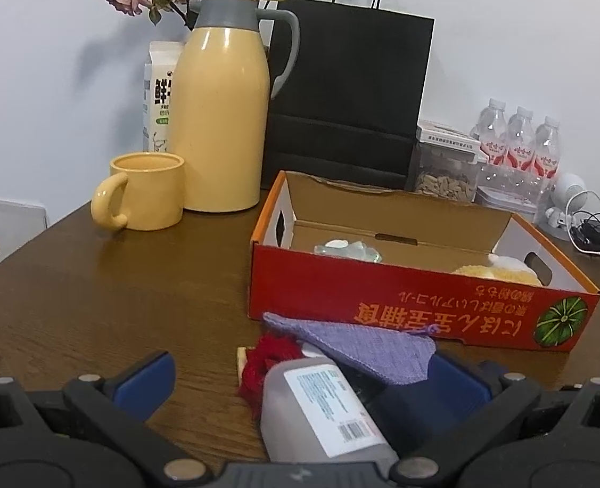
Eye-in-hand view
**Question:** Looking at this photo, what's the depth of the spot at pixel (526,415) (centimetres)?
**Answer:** 7.6 cm

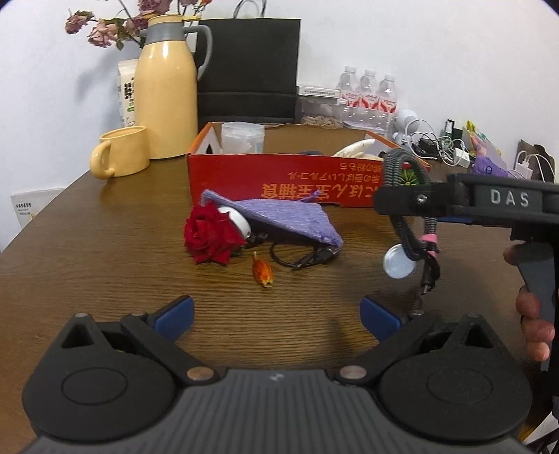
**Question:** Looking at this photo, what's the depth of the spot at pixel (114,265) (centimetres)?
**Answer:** 21.8 cm

